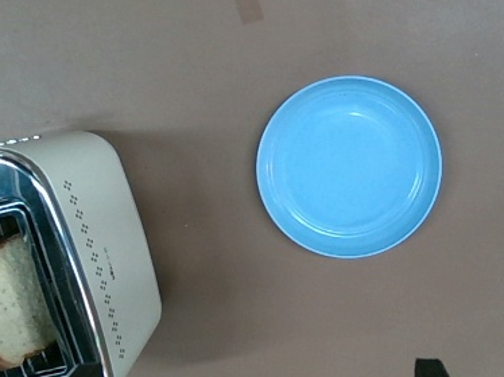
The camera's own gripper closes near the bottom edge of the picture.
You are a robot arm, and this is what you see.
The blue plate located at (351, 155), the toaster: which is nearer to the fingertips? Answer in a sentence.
The toaster — that one's closer.
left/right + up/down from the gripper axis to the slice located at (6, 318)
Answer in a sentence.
The gripper should go 22.1 centimetres to the left and 7.3 centimetres down.
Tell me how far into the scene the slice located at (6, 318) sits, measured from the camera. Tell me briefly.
Somewhere near 41.1 centimetres.
